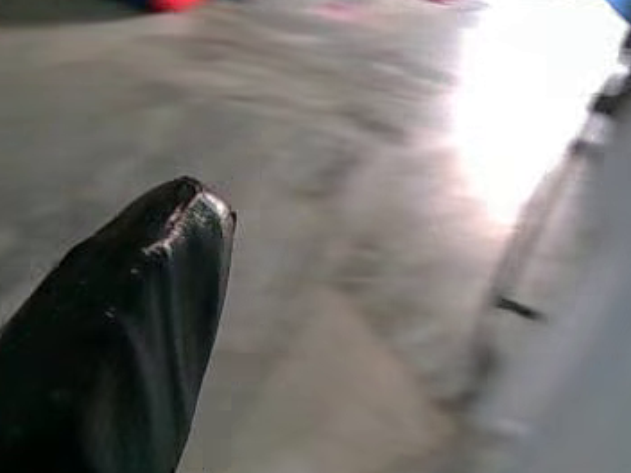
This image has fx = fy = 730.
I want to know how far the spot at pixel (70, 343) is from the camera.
about 6.8 centimeters
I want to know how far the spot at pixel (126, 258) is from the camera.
about 7.9 centimeters
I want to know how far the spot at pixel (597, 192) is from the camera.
about 86.8 centimeters
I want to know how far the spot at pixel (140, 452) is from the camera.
about 7.7 centimeters
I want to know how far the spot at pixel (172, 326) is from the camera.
about 8.3 centimeters
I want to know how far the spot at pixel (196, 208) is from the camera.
about 9.5 centimeters
